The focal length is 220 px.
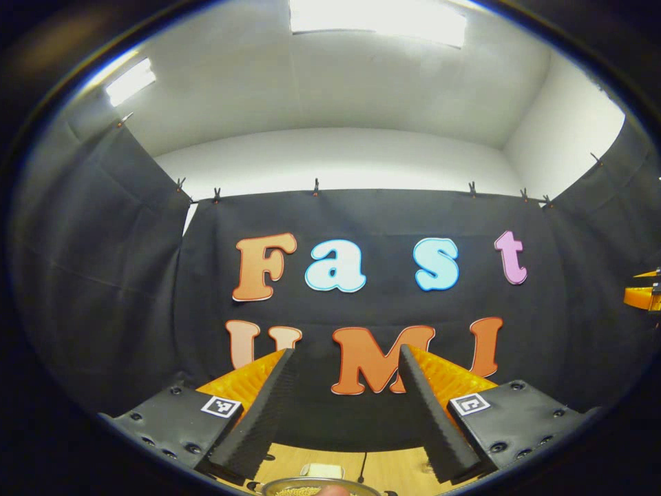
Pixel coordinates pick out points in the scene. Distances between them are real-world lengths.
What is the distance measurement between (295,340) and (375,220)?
0.494 metres

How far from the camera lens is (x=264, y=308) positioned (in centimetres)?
68.7

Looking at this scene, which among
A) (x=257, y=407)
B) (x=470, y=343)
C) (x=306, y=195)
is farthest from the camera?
(x=306, y=195)

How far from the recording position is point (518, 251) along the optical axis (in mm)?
504

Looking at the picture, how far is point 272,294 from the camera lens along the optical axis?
69.0 cm

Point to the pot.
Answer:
(316, 488)

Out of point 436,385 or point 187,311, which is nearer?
point 436,385

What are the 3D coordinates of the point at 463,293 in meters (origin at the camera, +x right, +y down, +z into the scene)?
(0.382, 0.151, 0.536)

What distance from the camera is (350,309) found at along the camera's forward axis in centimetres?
61.0

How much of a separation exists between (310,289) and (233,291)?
0.308 metres

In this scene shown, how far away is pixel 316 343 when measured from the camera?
61.6cm

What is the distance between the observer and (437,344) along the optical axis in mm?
530

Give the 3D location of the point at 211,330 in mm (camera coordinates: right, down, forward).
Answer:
(-487, 374, 733)

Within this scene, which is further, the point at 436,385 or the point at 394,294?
the point at 394,294

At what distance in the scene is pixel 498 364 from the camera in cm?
46.6

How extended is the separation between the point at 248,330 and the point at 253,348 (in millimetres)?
82

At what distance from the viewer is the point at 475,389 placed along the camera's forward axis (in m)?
0.062

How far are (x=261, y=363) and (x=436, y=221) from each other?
617 millimetres
